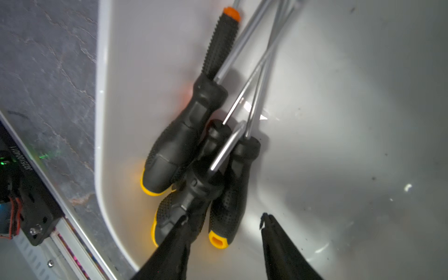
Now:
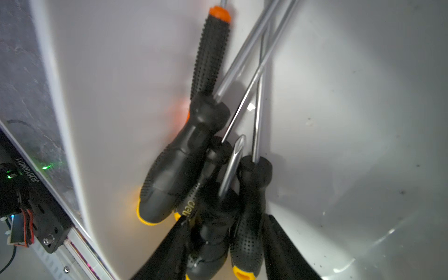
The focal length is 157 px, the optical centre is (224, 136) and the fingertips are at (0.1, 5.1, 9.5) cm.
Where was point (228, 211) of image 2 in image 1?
[215, 185]
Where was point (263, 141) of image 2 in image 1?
[256, 123]
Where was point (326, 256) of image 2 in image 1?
[307, 239]
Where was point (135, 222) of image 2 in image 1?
[137, 192]
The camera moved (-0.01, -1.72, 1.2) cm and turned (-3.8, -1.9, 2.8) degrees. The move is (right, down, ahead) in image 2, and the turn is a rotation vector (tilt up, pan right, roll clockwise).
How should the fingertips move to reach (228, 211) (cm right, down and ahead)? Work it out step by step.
In image 1: (215, 185)
Lens distortion: small
With the camera's turn undone = (215, 185) rotated by (3.8, 1.9, -2.8) degrees = (222, 174)
Shift in y = 174 − 211 = -37 px
Pixels from centre = 174 − 136 = 38 px
Depth = (focal length × move down − pixels from centre × move ahead) ÷ shift = (157 × (-1.72) − 38 × 1.2) ÷ (-37) = (-270.04 − 45.6) ÷ (-37) = -315.64 ÷ (-37) = 8.5 cm
Right of the camera ≈ 0.2 cm
Down from the camera ≈ 3.8 cm
From the fingertips = (right, down, depth) − fingertips = (0.2, 3.8, 8.5) − (0.1, 5.1, 9.5) = (0.1, -1.3, -1.0) cm
Is that point where the fingertips would close? maybe
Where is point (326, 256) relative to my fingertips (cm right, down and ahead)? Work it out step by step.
In image 1: (307, 239)
Lens distortion: small
With the camera's turn undone = (307, 239) rotated by (3.8, 1.9, -2.8) degrees = (315, 222)
Shift in y = 222 − 256 = -34 px
Pixels from centre = 222 − 136 = 86 px
Depth = (focal length × move down − pixels from centre × move ahead) ÷ shift = (157 × (-1.72) − 86 × 1.2) ÷ (-34) = (-270.04 − 103.2) ÷ (-34) = -373.24 ÷ (-34) = 11.0 cm
Right of the camera ≈ 7.1 cm
Down from the camera ≈ 7.8 cm
From the fingertips = (right, down, depth) − fingertips = (7.1, 7.8, 11.0) − (0.1, 5.1, 9.5) = (7.0, 2.7, 1.5) cm
Is that point where the fingertips would close? no
